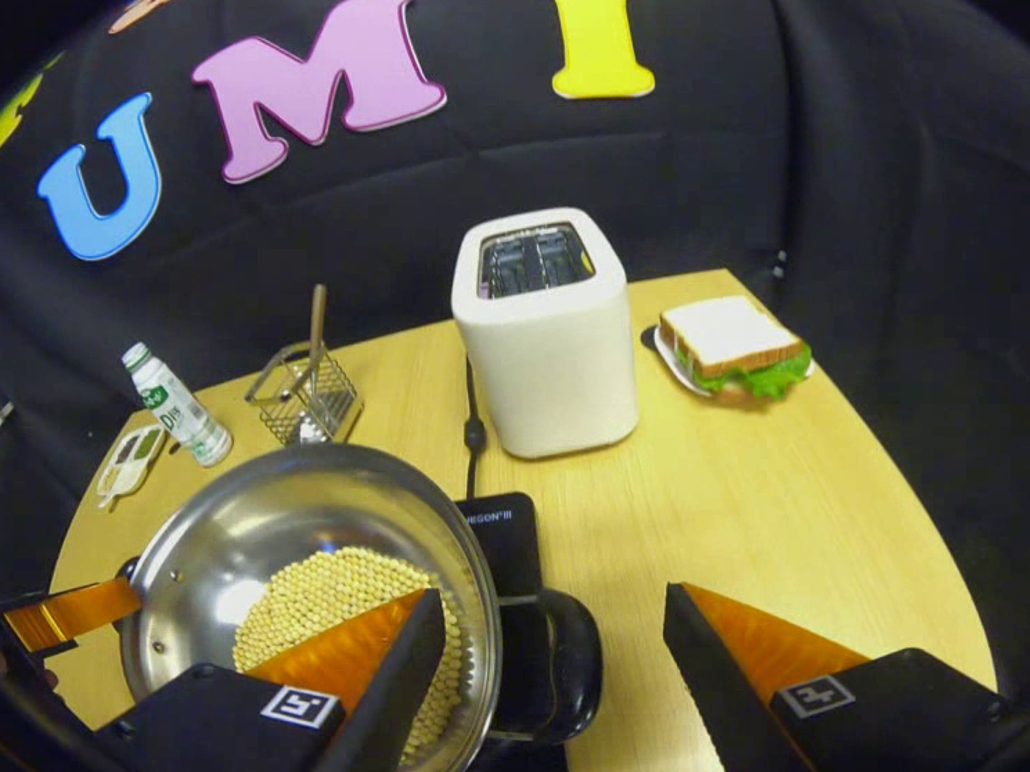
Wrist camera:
Query: Hey, how wide's the white toaster, in centimeters?
Result: 11.7 cm
Query: How far do you reckon the white toaster at column 546, row 336 is from the plate at column 677, row 368, in centimeters?
Result: 18.2 cm
Query: The white toaster and the plate: which one is nearer to the camera?
Result: the white toaster
